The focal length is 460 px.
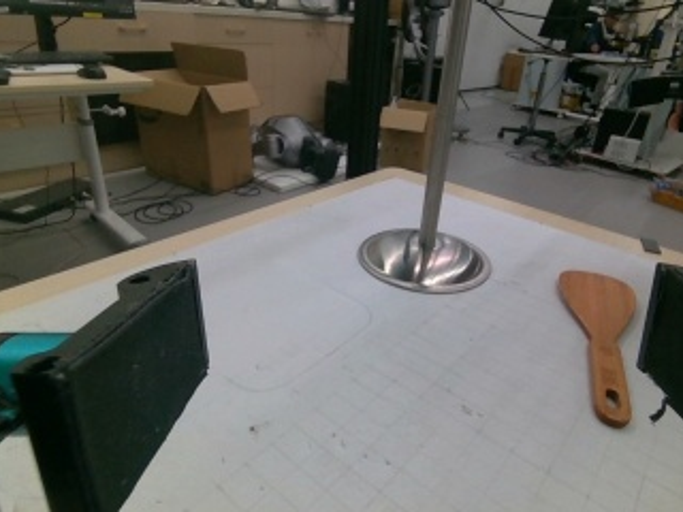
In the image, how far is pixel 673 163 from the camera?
320.2 centimetres

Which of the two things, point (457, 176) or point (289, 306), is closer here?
point (289, 306)

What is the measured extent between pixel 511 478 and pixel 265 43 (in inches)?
120.93

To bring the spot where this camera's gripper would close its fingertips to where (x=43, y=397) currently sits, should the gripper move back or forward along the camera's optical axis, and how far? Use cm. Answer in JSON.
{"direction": "back", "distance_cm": 5.8}

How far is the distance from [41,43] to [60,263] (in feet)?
2.972

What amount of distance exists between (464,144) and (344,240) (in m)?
3.364

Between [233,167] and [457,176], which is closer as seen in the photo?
[233,167]

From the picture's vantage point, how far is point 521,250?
552 millimetres

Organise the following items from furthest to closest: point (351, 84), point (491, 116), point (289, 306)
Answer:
point (491, 116) > point (351, 84) > point (289, 306)

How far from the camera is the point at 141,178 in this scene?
2.538m

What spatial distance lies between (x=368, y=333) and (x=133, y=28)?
2.525m

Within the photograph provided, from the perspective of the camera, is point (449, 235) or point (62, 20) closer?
point (449, 235)

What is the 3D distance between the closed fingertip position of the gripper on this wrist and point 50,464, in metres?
0.078

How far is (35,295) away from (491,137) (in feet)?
12.773

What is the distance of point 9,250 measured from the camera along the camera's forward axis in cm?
180.2

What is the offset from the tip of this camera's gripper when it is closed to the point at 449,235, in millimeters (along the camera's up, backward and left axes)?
(32, -444, -114)

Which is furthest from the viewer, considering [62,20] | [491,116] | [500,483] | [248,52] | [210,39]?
[491,116]

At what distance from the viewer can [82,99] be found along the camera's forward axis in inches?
69.59

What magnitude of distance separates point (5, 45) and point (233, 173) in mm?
1034

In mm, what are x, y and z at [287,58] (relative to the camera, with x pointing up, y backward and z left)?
(1299, -3073, 352)

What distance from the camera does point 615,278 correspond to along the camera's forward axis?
1.646 ft

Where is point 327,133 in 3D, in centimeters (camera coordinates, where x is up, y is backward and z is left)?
(88.1, -334.3, 9.3)

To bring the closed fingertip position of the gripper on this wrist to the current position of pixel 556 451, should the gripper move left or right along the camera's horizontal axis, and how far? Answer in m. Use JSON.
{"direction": "right", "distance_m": 0.123}

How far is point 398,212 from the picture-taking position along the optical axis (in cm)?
63.9

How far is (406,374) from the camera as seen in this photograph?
35.4 cm

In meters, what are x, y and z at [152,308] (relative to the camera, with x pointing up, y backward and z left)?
(-0.008, -0.073, 0.029)

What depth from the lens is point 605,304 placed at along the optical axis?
1.434ft
